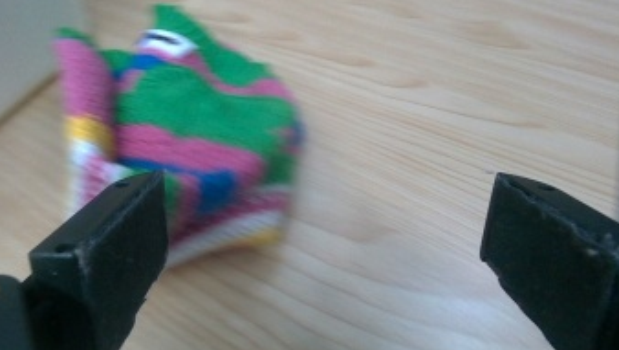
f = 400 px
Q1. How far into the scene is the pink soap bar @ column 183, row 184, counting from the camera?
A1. Not in the image.

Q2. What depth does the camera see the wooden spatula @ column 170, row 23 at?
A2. Not in view.

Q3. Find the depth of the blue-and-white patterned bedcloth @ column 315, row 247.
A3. Not visible.

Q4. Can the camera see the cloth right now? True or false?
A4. True.

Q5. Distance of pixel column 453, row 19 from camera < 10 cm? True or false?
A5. False.

